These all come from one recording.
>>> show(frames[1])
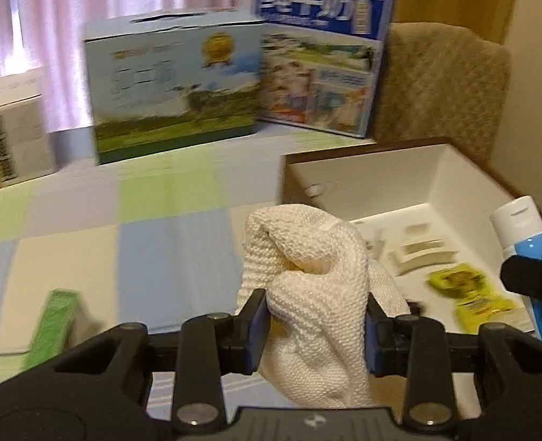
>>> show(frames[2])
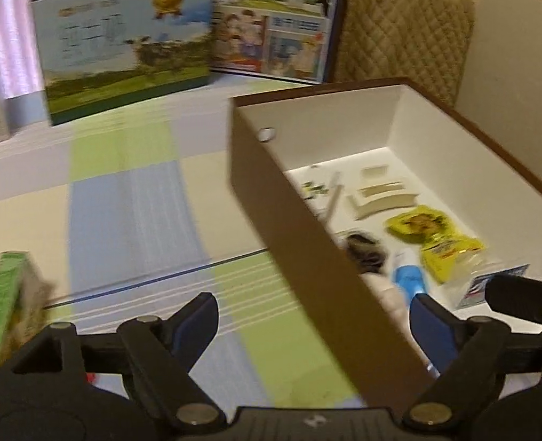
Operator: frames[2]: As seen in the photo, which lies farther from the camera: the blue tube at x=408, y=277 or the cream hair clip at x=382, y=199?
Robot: the cream hair clip
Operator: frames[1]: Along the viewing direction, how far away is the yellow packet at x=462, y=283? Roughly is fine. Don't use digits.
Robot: forty-one centimetres
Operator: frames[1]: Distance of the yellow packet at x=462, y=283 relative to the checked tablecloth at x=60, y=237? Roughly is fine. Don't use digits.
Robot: forty-eight centimetres
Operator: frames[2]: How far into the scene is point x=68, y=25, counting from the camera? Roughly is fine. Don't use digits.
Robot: forty-three centimetres
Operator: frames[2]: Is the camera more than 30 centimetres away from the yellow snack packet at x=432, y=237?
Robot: yes
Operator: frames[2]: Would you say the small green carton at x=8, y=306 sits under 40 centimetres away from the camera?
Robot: yes
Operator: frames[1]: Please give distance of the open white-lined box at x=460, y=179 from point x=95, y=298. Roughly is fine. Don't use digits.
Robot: forty-six centimetres
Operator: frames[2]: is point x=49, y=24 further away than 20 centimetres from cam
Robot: yes
